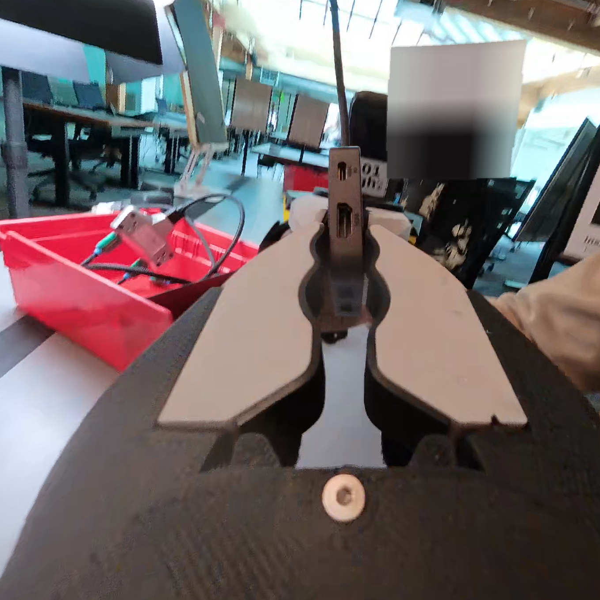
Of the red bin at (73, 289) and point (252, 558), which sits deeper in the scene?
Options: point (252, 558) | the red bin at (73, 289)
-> the red bin at (73, 289)
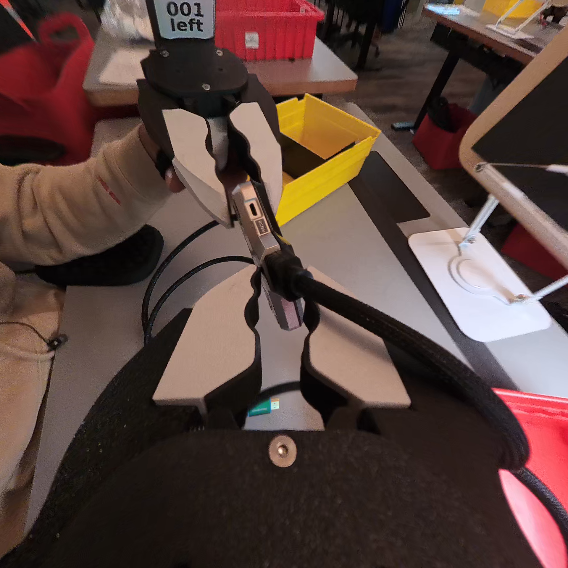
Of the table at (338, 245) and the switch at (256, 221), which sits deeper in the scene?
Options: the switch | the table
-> the table
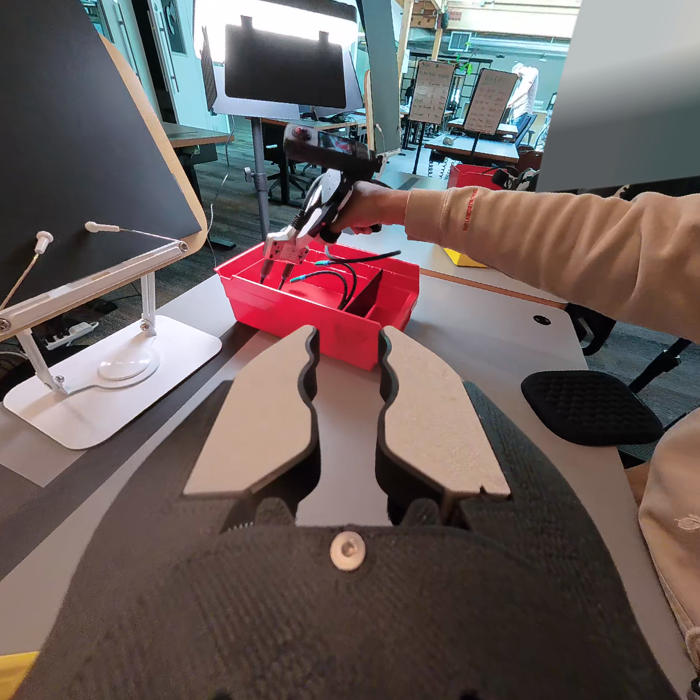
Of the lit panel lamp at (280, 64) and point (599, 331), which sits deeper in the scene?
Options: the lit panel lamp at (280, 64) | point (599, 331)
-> point (599, 331)
